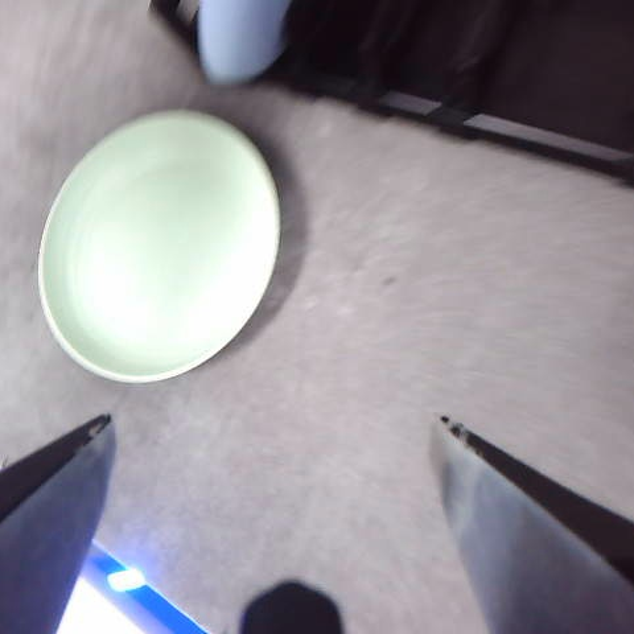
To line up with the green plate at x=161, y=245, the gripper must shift left.
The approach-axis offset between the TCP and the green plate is 0.324 m.
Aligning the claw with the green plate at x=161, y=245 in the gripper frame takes 0.092 m to the left and 0.041 m down.
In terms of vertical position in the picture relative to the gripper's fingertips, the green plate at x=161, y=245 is further up.
